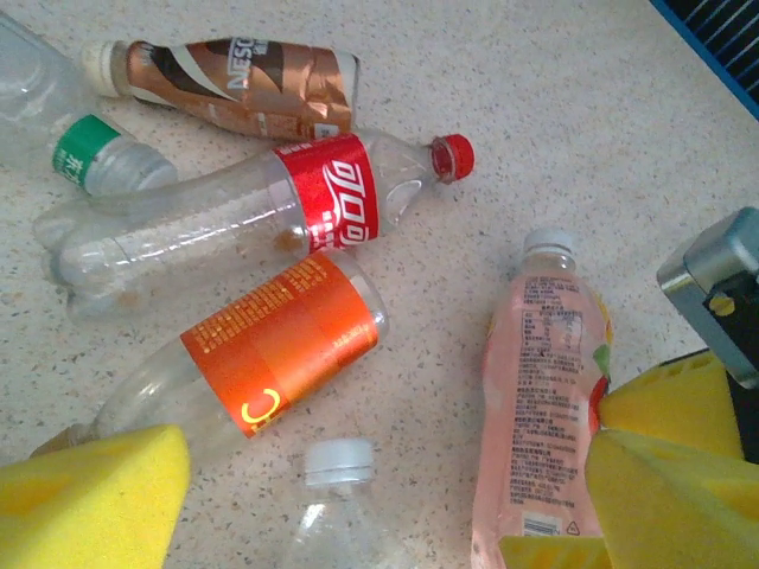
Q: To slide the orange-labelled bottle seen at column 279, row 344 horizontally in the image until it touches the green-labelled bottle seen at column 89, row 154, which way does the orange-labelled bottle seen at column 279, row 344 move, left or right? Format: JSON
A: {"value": "left"}
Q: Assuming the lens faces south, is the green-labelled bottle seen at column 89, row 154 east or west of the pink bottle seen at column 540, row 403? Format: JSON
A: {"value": "east"}
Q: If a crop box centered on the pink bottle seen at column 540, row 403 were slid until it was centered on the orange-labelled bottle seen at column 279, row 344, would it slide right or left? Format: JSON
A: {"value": "left"}
